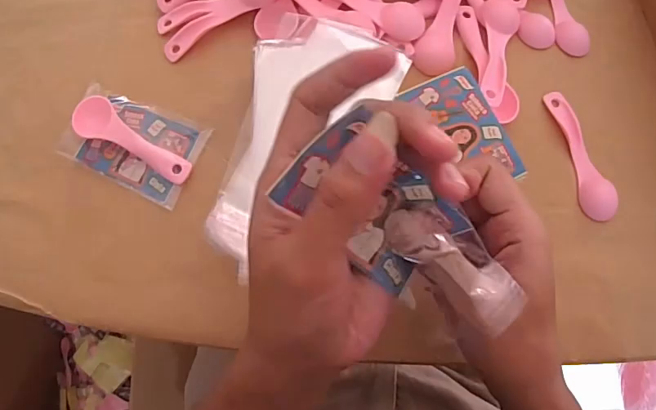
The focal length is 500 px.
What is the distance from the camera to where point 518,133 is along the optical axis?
379mm

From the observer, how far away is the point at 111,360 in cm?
91.1

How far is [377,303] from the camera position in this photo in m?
0.248

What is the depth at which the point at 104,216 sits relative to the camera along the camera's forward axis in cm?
36.0

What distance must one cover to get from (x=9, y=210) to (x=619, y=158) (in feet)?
1.686

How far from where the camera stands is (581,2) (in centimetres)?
40.8

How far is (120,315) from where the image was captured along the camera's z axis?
0.346 metres

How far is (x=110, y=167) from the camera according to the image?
36.5 cm

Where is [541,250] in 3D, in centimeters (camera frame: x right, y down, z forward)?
(11.3, 2.5, 25.0)

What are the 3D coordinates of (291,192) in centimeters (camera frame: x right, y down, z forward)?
(-1.6, -0.5, 22.4)

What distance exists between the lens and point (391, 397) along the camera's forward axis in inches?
18.70

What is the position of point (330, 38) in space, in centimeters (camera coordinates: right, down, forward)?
(0.2, -12.4, 36.1)

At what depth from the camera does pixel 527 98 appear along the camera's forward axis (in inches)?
15.13
